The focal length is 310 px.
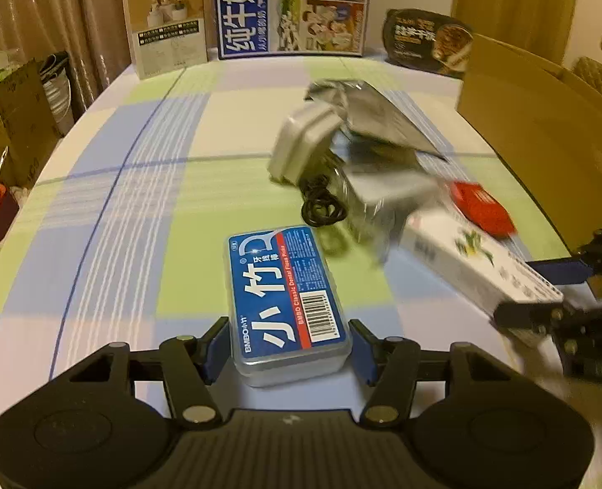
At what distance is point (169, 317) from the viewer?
169 mm

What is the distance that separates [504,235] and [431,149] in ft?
0.320

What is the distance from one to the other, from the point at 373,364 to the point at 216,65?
1.759 feet

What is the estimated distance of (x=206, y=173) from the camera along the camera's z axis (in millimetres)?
262

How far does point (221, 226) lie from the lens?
221mm

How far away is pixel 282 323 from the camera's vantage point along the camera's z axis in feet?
0.431

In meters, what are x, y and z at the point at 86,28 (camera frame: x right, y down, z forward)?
(-0.960, -0.989, 0.898)

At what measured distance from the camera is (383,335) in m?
0.167

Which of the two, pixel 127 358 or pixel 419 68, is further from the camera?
pixel 419 68

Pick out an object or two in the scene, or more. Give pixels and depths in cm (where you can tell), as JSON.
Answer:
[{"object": "white charger", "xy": [301, 144], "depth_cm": 22.1}, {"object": "black instant-meal bowl", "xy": [426, 40], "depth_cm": 46.3}, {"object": "blue dental floss box", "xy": [282, 290], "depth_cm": 14.3}, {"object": "ointment box", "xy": [476, 255], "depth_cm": 17.4}, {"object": "white product box", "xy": [165, 29], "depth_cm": 39.2}, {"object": "clear plastic bag", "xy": [380, 196]}]

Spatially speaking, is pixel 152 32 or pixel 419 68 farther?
pixel 419 68

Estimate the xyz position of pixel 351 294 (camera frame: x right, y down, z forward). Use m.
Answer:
(0.031, 0.030, 0.186)

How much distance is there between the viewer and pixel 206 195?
243 millimetres

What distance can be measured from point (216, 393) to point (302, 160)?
0.170 meters

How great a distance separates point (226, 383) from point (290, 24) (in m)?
0.556

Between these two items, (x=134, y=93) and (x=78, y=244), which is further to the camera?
(x=134, y=93)

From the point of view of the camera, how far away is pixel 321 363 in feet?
0.429

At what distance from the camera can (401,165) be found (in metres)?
0.225
